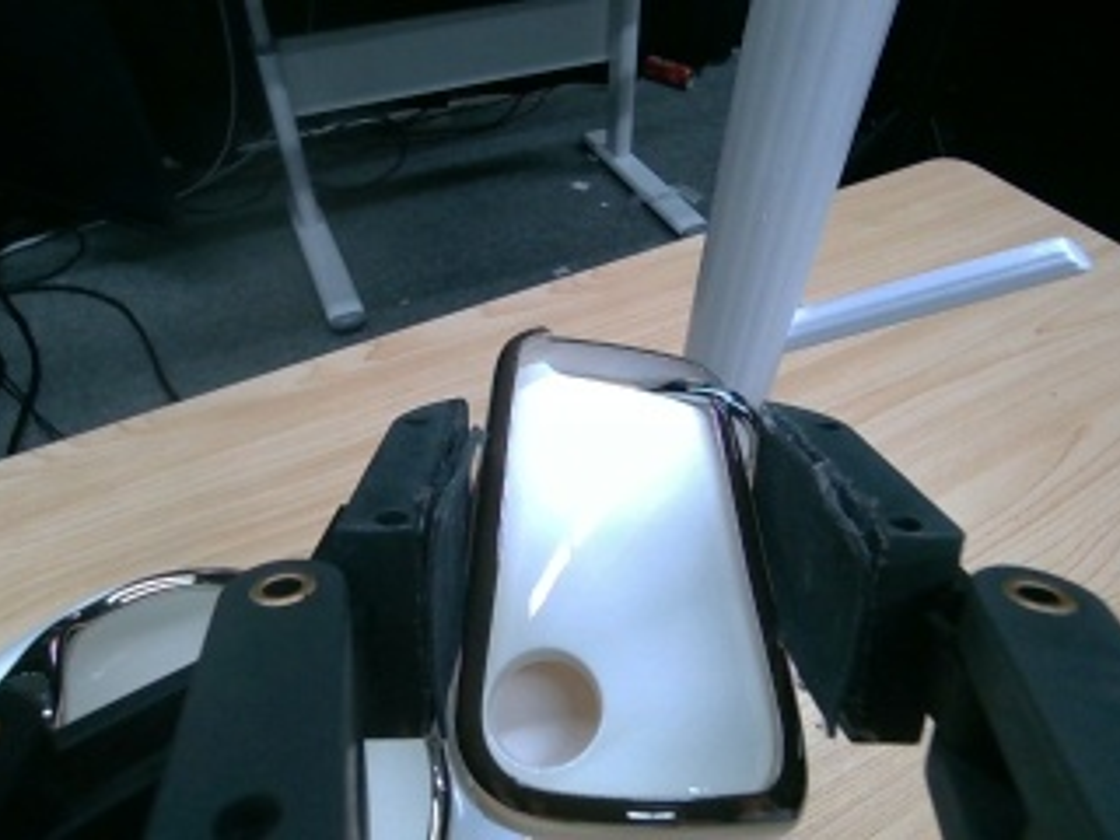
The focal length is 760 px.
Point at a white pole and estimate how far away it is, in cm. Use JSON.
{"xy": [813, 40], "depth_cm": 10.7}
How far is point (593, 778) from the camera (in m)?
0.070
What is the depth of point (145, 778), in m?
0.061
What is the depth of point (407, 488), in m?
0.078
